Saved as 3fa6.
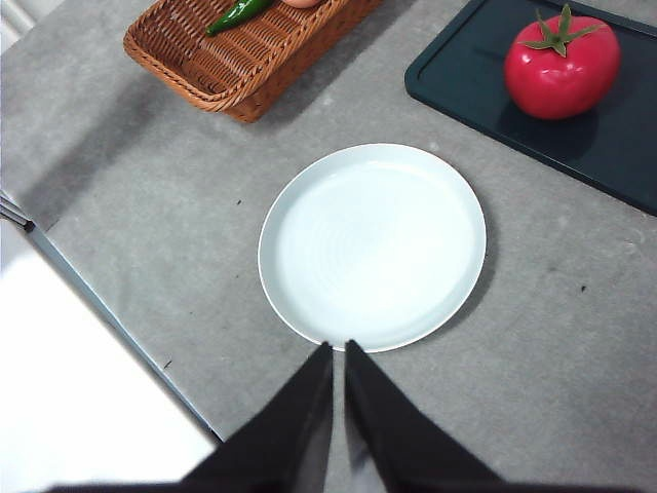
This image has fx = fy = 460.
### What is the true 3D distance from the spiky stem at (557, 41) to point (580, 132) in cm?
7.8 centimetres

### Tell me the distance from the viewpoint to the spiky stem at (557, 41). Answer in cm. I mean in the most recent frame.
34.8 centimetres

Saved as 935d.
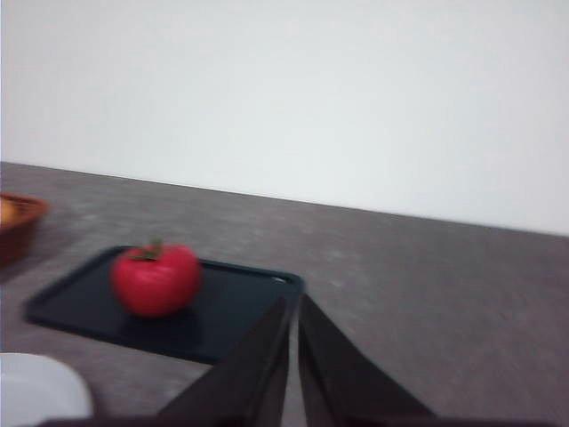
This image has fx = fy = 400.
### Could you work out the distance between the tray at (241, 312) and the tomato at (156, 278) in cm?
9.9 centimetres

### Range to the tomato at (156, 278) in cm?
38.2 centimetres

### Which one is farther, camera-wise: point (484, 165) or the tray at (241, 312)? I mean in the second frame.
point (484, 165)

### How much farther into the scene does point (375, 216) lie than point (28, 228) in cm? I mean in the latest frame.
22.0 centimetres

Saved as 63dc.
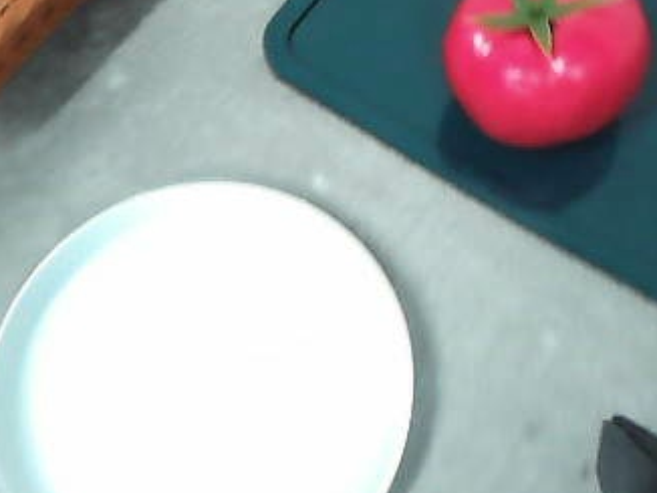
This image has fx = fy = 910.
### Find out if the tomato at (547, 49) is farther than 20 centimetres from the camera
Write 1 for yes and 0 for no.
1

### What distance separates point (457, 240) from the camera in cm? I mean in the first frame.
36.9 centimetres

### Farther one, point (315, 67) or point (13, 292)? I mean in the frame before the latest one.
point (315, 67)

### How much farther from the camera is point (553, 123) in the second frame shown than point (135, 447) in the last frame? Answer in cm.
23.7 centimetres

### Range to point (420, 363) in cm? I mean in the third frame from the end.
34.1 centimetres

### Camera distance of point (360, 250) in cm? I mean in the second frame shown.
59.0 centimetres

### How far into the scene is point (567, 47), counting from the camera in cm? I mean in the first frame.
34.5 centimetres

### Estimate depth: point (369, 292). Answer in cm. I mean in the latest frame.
39.6 centimetres

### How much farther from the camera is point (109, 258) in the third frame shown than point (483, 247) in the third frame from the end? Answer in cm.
7.6 centimetres

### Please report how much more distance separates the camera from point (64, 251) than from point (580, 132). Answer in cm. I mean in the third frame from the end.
9.0 centimetres

